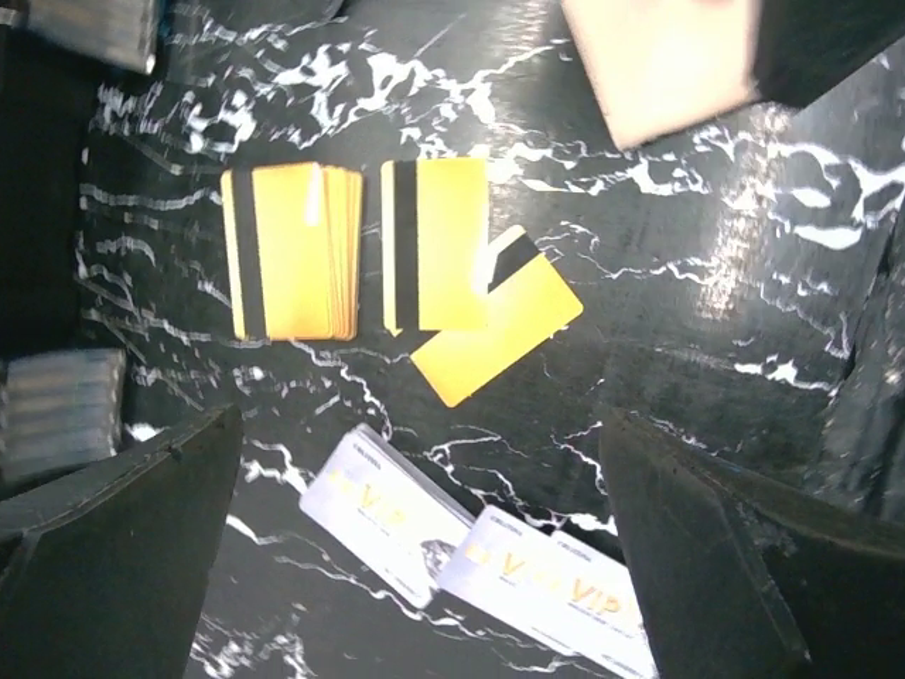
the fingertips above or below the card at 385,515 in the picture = above
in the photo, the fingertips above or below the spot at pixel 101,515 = above
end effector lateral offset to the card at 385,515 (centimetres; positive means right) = -2
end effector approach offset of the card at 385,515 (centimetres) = 5
